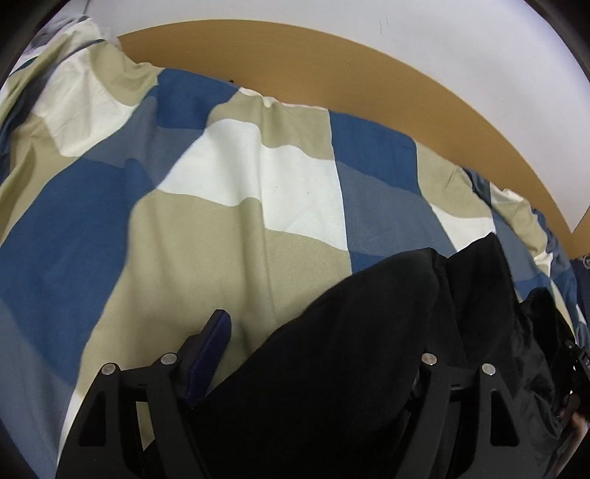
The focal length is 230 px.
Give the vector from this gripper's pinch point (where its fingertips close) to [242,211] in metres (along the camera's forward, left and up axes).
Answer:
(0.024, 0.037, 0.064)

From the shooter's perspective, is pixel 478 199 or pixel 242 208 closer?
pixel 242 208

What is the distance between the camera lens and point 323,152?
0.26 meters

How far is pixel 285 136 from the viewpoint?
0.837ft

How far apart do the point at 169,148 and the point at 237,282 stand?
0.15 meters

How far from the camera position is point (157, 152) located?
160 mm

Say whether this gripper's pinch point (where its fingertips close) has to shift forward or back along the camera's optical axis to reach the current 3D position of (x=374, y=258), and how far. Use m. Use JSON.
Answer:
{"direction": "forward", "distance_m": 0.044}

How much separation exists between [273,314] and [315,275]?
40 mm

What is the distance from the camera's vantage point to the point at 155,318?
0.311ft

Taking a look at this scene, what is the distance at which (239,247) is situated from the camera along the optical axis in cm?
13.8

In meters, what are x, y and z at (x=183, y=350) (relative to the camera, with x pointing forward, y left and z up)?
(0.078, 0.046, -0.040)

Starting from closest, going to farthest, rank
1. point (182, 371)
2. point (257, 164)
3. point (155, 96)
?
point (182, 371), point (257, 164), point (155, 96)

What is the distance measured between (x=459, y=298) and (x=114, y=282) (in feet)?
0.71

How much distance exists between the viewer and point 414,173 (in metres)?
0.30

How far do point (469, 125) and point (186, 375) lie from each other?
0.64m

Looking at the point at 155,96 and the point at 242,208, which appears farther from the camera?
the point at 155,96

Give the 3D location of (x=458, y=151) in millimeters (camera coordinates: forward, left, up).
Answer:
(409, -398, 249)

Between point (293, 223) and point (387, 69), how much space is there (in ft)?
1.48

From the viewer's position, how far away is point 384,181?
0.866ft

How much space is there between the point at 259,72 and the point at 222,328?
0.52 m

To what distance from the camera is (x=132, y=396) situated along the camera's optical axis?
0.177 ft

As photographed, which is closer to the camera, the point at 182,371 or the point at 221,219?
the point at 182,371

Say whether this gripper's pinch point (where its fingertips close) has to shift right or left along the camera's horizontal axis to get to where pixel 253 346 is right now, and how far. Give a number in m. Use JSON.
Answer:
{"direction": "left", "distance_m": 0.021}

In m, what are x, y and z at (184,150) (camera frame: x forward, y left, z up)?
(0.182, 0.106, 0.097)

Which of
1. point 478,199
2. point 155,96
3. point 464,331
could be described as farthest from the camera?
point 478,199

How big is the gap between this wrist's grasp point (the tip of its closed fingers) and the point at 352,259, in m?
0.06

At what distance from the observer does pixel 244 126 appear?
0.23 m
